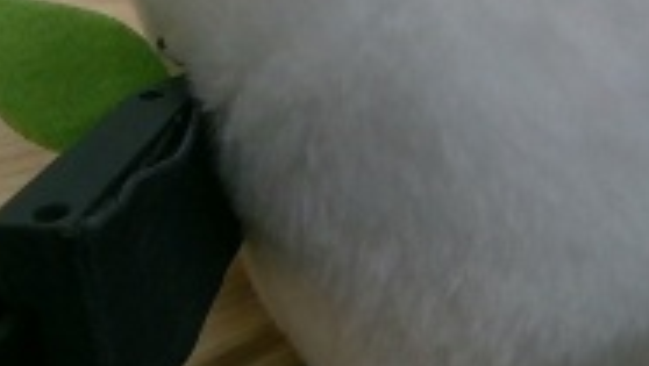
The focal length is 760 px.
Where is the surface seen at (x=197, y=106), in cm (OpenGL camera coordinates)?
(-1.5, 1.0, -9.6)

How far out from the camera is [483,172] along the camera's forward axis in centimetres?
7.7

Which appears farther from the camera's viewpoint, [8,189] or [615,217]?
[8,189]

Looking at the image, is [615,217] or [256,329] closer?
[615,217]

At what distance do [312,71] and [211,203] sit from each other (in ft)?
0.07

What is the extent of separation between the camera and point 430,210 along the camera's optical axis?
0.08 meters

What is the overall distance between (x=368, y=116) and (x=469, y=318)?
2.4 cm

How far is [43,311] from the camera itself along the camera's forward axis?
74 millimetres

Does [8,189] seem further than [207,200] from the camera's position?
Yes

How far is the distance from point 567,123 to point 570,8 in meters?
0.01

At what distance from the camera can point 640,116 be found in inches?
2.94

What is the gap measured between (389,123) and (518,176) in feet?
0.05

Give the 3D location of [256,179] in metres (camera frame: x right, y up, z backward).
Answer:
(-0.008, 0.001, -0.091)

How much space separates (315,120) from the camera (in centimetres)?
8.5

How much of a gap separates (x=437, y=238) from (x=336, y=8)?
0.03 meters

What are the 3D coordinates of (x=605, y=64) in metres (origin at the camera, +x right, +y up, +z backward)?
(0.029, 0.012, -0.075)

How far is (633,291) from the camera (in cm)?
7.8

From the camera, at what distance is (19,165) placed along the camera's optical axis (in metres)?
0.15

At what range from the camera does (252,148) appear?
0.09 meters

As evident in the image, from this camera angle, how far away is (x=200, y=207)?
92 millimetres
